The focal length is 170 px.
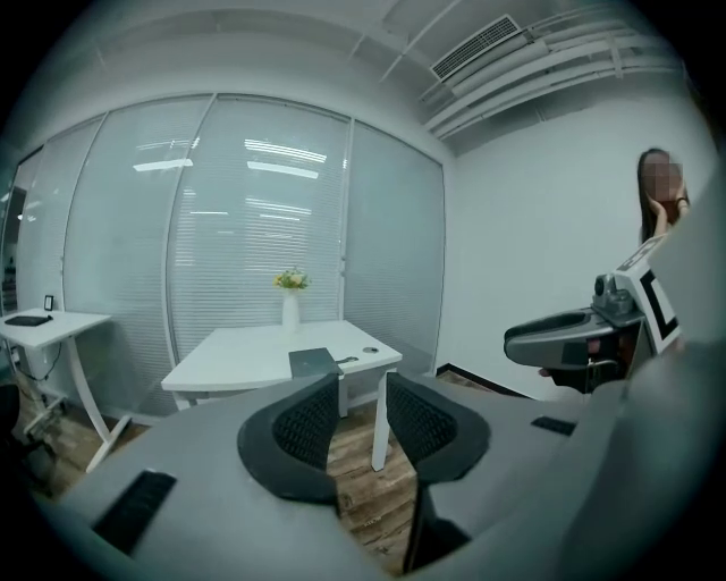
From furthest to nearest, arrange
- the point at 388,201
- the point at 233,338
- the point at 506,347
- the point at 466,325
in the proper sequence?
1. the point at 466,325
2. the point at 388,201
3. the point at 233,338
4. the point at 506,347

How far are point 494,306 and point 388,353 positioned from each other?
1.32m

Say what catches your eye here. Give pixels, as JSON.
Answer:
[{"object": "person", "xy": [659, 194]}]

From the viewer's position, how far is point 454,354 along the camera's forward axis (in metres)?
1.64

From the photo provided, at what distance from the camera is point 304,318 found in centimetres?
102.4

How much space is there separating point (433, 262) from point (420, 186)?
742 millimetres

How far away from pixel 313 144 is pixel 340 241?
2.408 feet

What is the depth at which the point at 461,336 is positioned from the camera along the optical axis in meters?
1.60

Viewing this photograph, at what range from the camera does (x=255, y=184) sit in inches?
32.45

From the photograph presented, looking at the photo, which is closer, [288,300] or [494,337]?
[288,300]

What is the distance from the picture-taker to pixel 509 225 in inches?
49.10

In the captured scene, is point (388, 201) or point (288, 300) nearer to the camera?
point (288, 300)

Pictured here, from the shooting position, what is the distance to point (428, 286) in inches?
60.73

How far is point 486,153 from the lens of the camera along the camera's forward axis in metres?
1.38

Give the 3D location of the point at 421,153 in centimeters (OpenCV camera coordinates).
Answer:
(59.0, -140.4, 144.2)

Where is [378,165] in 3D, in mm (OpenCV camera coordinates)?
(116, -1016, 1211)

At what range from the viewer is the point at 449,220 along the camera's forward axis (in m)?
1.64

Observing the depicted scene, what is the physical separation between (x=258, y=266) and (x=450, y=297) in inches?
67.85
